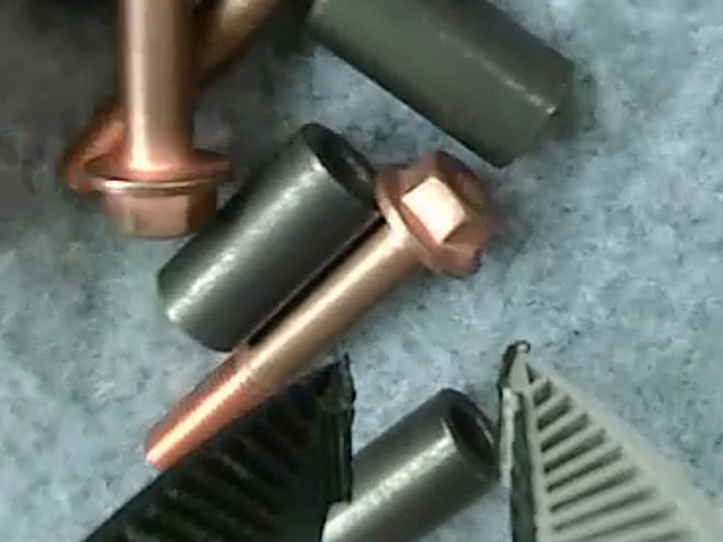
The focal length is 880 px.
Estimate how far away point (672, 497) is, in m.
0.09
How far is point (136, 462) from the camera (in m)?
0.16
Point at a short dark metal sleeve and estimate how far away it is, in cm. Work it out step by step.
Location: (405, 484)
Opposite edges: (366, 444), (430, 531)
Size in the image = sqrt((430 - 366)**2 + (531 - 444)**2) = 108 px
True size ~ 1.7 cm
Depth = focal length * true size / size in the image = 880 * 1.7 / 108 = 13.9 cm
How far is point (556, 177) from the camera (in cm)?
13.6
